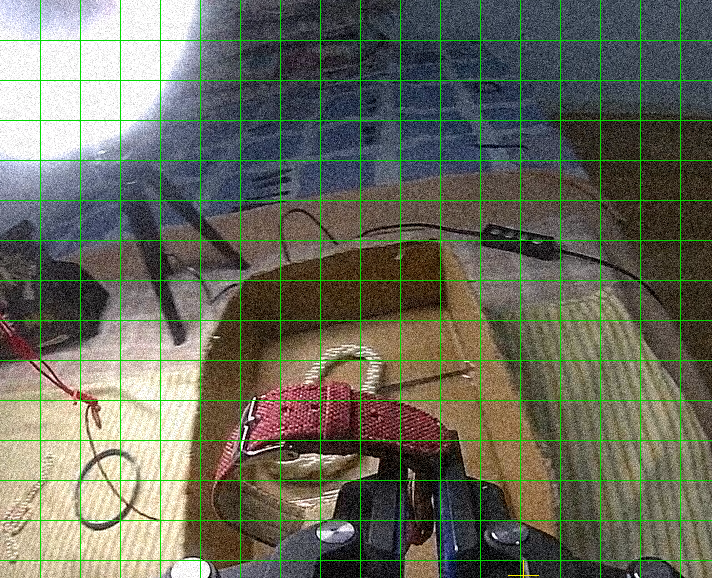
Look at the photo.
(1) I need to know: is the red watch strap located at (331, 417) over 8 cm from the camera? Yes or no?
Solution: yes
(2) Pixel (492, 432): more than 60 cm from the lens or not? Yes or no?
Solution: no
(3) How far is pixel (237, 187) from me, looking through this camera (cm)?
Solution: 69.0
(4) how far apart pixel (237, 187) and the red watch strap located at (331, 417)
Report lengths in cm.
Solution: 64.3
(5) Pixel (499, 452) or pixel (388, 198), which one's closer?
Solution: pixel (499, 452)
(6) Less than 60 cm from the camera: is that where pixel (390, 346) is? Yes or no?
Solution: yes
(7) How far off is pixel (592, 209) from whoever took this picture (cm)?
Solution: 45.0
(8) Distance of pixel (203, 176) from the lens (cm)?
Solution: 75.3
